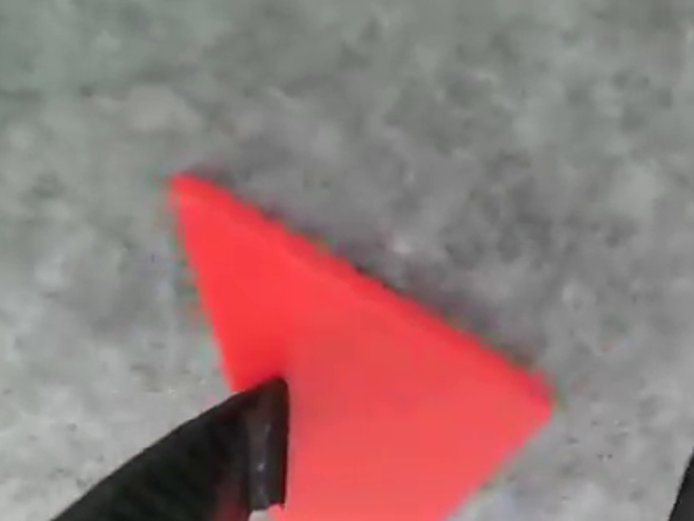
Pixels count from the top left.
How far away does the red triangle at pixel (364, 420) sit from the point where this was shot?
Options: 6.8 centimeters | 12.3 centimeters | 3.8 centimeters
12.3 centimeters
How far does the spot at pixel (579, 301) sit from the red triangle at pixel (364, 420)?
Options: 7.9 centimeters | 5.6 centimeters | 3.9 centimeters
3.9 centimeters
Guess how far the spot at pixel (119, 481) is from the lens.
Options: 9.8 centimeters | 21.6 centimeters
9.8 centimeters
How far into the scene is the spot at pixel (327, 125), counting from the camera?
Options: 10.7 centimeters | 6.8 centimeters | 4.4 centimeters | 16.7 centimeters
10.7 centimeters
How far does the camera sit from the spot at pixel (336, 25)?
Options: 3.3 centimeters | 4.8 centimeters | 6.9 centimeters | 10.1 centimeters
10.1 centimeters
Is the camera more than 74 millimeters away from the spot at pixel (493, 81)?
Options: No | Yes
Yes
